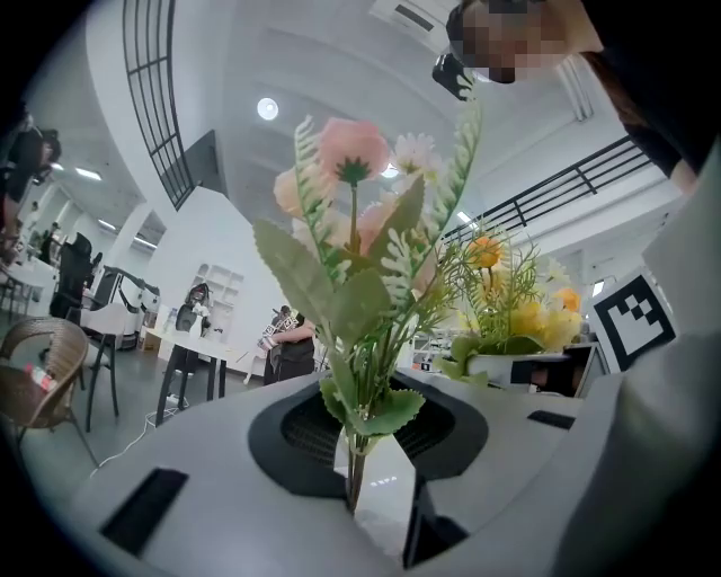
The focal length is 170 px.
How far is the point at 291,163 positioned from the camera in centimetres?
480.4

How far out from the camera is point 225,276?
9.076ft

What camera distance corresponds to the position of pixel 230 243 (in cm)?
296.3

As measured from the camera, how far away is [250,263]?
10.285 ft

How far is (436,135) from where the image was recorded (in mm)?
3375

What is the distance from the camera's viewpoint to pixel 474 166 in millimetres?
3495

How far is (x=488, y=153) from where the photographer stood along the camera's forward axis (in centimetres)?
307.4
